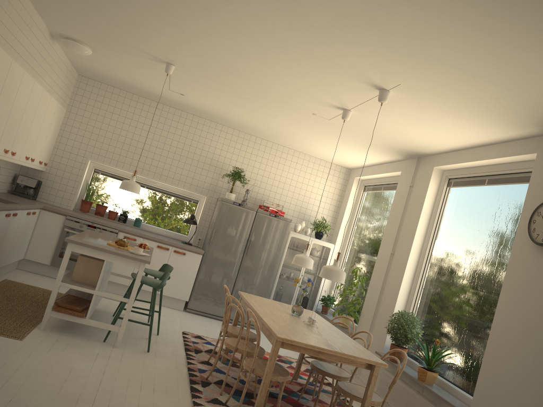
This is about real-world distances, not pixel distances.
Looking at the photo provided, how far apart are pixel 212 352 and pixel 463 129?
129 inches

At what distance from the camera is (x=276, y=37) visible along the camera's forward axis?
362 centimetres

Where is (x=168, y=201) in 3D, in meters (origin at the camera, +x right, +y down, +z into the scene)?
(-1.64, 0.02, 7.49)

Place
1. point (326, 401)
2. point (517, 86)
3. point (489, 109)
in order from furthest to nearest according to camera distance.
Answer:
point (326, 401)
point (489, 109)
point (517, 86)

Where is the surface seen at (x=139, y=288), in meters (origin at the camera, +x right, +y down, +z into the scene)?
(-1.45, 0.97, 5.16)

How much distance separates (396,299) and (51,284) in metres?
4.34

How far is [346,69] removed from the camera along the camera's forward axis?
12.5 feet

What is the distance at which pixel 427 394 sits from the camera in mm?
4373

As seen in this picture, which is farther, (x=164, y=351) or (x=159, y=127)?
(x=159, y=127)

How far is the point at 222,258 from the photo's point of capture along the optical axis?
275 inches

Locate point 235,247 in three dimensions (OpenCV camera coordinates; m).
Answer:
(-0.54, 0.70, 7.02)

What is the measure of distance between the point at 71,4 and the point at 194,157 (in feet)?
11.2

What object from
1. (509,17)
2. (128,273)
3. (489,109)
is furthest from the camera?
(128,273)

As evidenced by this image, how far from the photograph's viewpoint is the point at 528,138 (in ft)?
13.5

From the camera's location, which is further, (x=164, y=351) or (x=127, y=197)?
(x=127, y=197)

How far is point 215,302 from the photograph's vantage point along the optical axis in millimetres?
6949

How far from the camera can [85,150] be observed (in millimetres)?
7051

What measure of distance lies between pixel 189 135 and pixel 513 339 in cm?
534

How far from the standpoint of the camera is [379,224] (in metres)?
6.78

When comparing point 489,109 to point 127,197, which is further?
point 127,197

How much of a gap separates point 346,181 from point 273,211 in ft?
4.97

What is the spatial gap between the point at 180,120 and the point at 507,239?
5000mm

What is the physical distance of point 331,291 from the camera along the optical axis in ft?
24.9
